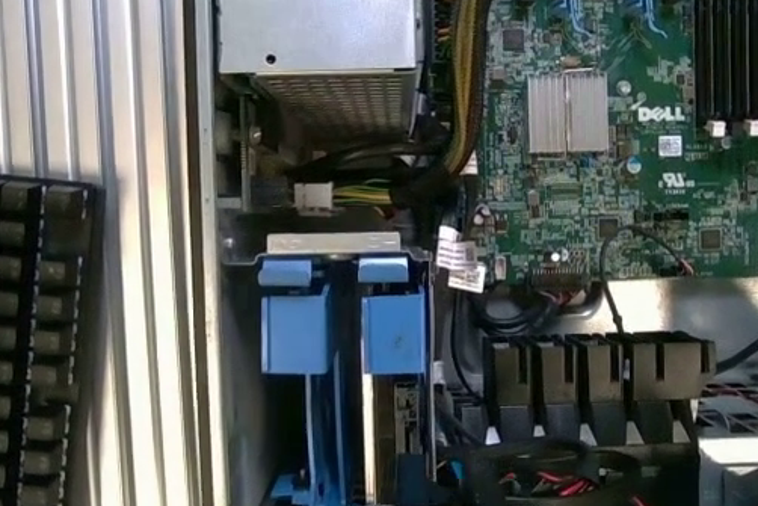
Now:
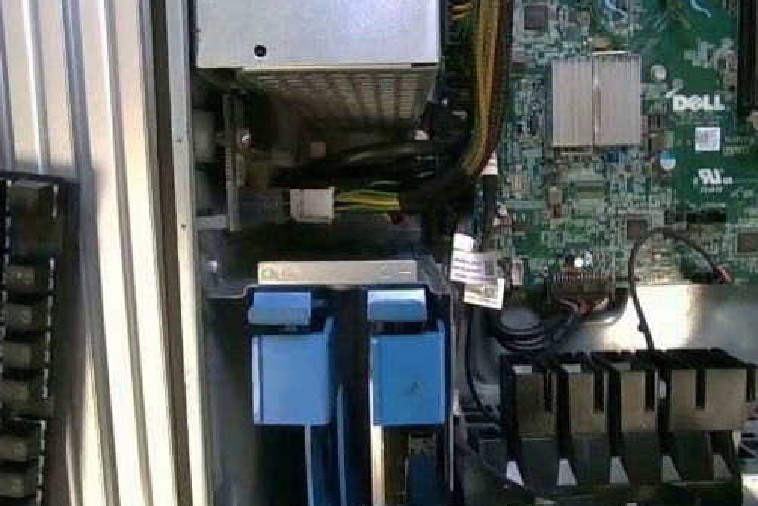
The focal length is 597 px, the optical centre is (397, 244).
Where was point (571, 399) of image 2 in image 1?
[544, 370]
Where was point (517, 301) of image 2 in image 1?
[500, 295]
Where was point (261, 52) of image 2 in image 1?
[272, 60]
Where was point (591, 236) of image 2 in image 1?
[567, 234]
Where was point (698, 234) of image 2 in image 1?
[664, 232]
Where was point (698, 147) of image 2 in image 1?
[662, 153]
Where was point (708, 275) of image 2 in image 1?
[674, 268]
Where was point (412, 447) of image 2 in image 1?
[398, 396]
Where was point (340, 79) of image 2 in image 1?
[336, 84]
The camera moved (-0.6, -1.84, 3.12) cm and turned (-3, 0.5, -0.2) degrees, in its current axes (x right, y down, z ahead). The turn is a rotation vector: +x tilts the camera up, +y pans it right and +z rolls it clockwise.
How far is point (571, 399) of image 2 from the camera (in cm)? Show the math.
Same point in image 1: (544, 370)
Lens distortion: small
Corrected for the turn = (544, 370) rotated by (3, -0.5, 0.2) degrees = (537, 338)
Shift in y = 338 - 399 = -61 px
Pixels from centre = 338 - 244 = 94 px
Depth = (focal length * move down - pixels from centre * move ahead) / shift = (597 * (-1.84) - 94 * 3.12) / (-61) = (-1098.48 - 293.28) / (-61) = -1391.76 / (-61) = 22.8 cm
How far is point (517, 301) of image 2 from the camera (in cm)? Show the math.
Same point in image 1: (500, 295)
Lens distortion: small
Corrected for the turn = (500, 295) rotated by (3, -0.5, 0.2) degrees = (494, 264)
Shift in y = 264 - 301 = -37 px
Pixels from centre = 264 - 244 = 20 px
Depth = (focal length * move down - pixels from centre * move ahead) / shift = (597 * (-1.84) - 20 * 3.12) / (-37) = (-1098.48 - 62.4) / (-37) = -1160.88 / (-37) = 31.4 cm
